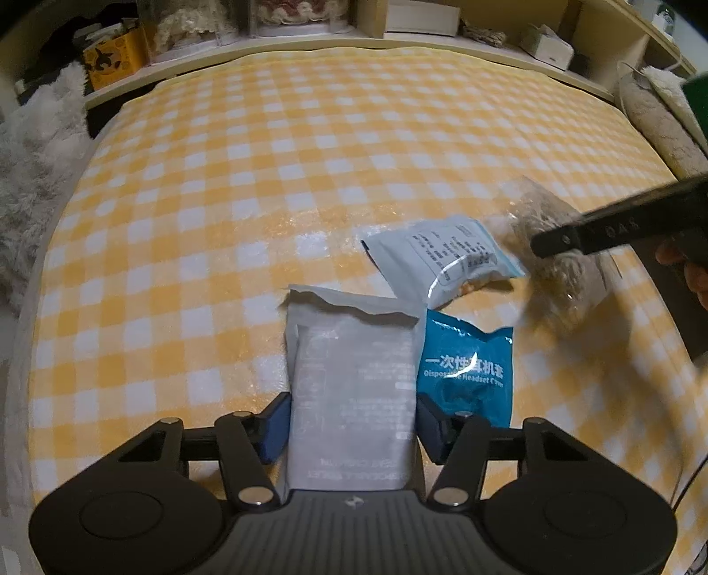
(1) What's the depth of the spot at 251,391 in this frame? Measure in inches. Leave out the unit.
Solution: 6.5
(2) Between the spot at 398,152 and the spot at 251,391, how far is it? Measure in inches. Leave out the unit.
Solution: 9.4
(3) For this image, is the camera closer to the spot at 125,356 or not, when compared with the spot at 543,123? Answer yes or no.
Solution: yes
